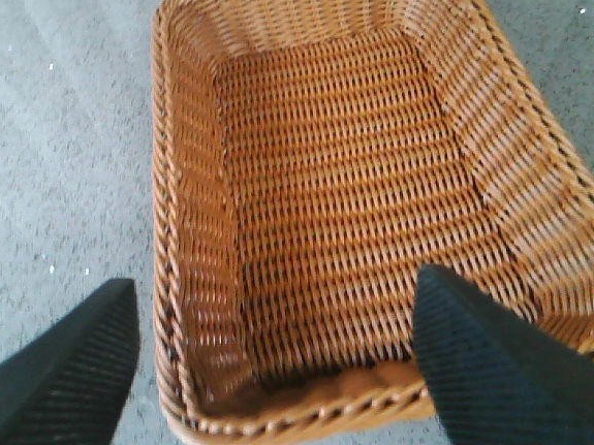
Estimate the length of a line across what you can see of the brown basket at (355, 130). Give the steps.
Physical size ≈ 23.9 cm
Opposite edges: (156, 229), (573, 149)
Size in the image = √((573 - 156)² + (229 - 149)²) = 425 px
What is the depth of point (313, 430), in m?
0.217
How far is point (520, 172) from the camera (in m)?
0.310
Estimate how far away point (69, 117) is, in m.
0.436
